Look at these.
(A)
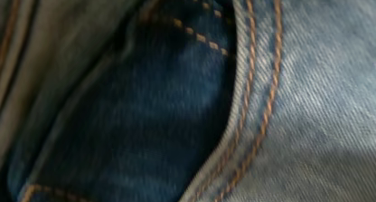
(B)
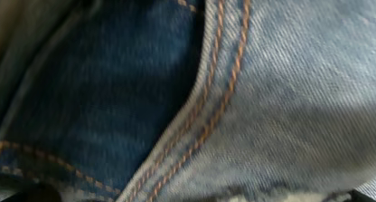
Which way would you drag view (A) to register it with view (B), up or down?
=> up
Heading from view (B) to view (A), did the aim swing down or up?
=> up
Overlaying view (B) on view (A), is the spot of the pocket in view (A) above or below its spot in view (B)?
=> below
